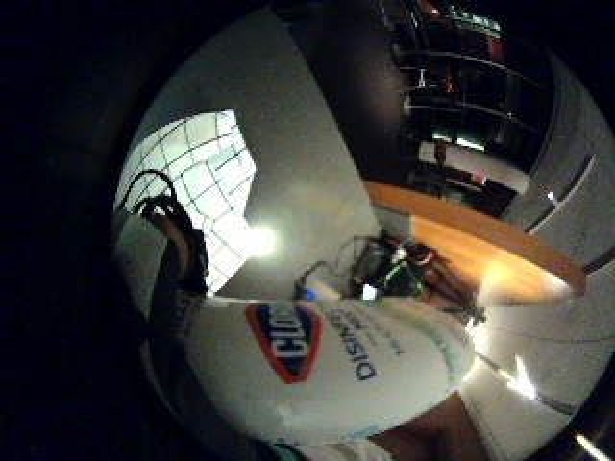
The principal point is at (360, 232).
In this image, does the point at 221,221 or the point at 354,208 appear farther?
the point at 354,208

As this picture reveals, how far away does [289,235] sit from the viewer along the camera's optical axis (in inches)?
14.06

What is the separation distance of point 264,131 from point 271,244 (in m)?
0.249

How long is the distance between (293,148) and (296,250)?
0.249 m

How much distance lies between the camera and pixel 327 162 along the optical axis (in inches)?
14.97

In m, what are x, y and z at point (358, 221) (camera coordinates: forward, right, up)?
(0.535, -0.007, 0.036)

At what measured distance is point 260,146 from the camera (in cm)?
24.6

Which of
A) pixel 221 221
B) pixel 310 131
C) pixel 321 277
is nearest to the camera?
pixel 221 221

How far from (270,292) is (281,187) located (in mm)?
267

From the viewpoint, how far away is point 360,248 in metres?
0.581

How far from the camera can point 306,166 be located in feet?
1.118

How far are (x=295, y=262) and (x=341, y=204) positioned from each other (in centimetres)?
20.9

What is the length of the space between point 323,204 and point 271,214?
0.143m

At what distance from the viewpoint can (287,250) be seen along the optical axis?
1.190 ft

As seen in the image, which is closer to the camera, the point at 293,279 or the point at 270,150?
the point at 270,150

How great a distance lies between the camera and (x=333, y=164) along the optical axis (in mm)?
394

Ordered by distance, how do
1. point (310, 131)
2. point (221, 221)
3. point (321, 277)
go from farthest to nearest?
point (321, 277) > point (310, 131) > point (221, 221)

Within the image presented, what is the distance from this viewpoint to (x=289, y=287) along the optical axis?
1.280ft

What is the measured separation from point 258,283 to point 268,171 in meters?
0.260

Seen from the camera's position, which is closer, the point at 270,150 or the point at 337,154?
the point at 270,150

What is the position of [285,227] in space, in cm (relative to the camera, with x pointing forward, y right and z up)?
(34.5, -17.7, 1.1)

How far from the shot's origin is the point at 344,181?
441 millimetres

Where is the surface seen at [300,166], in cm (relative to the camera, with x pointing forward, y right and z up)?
(32.9, -13.9, 15.4)
